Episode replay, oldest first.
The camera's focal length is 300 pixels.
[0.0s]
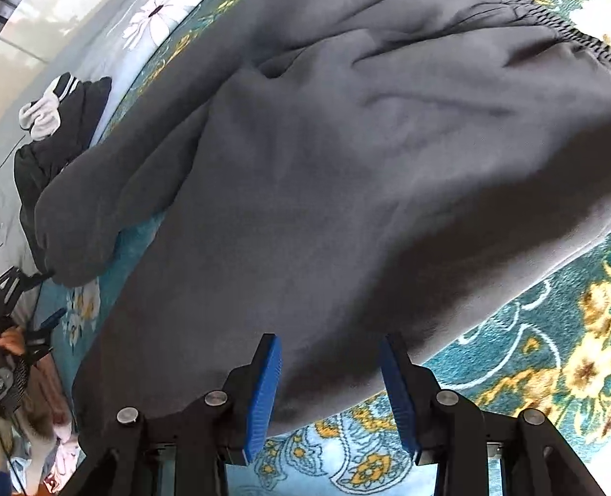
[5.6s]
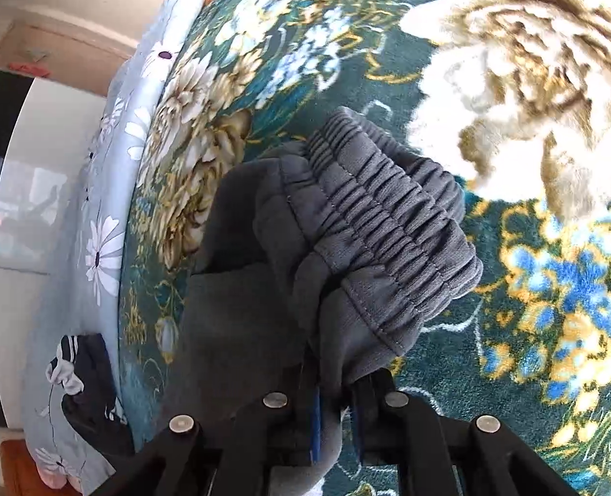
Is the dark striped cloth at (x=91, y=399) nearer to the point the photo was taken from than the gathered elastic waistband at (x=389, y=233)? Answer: No.
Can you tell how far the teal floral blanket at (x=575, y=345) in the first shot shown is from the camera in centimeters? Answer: 11.3 cm.
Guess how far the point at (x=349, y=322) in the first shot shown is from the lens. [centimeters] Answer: 16.6 cm.
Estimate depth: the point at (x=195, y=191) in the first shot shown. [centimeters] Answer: 21.9 cm.
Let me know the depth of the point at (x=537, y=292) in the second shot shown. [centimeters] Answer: 11.8 cm.
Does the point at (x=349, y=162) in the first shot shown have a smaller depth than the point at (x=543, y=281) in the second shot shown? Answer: No.
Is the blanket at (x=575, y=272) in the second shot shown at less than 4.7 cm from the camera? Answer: No.
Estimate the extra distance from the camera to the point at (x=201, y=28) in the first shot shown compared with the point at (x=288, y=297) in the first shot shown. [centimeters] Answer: 15.2 cm.
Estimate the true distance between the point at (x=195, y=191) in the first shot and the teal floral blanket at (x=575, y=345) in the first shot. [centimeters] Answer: 27.7 cm.
